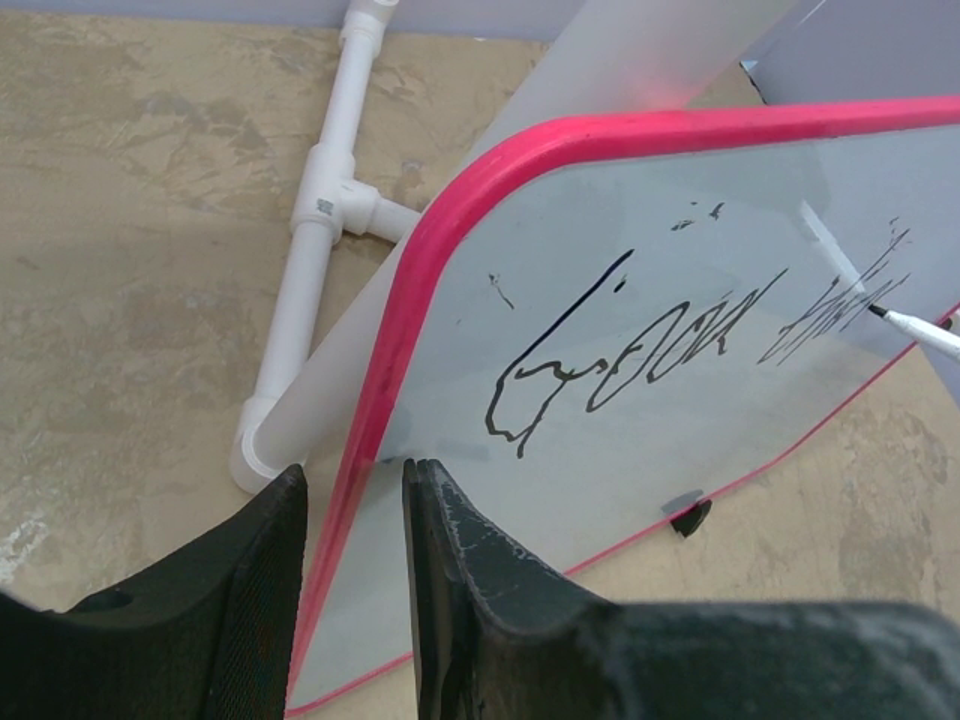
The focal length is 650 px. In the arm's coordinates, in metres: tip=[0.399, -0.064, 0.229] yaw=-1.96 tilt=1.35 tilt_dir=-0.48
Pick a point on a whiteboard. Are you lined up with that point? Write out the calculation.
Whiteboard: at (630, 338)
Where the gripper would land if lowered vertically: (365, 471)
Offset right in the image ~ 0.059 m
Offset up in the image ~ 0.034 m
Image right, in the arm's axes = (cos(yaw), sin(yaw)) = (cos(-1.96), sin(-1.96)) = (-0.379, -0.925)
Image up, in the arm's axes = (-sin(yaw), cos(yaw)) = (0.925, -0.379)
Move = offset right * image right + offset up * image up = 0.059 * (-0.379, -0.925) + 0.034 * (0.925, -0.379) = (0.009, -0.067) m
Target = tip + move = (0.399, -0.064) + (0.009, -0.067) = (0.408, -0.131) m
Length of the move = sqrt(0.009**2 + (-0.067)**2) = 0.068 m
Lined up (within 0.02 m)? 0.068 >= 0.02, so no
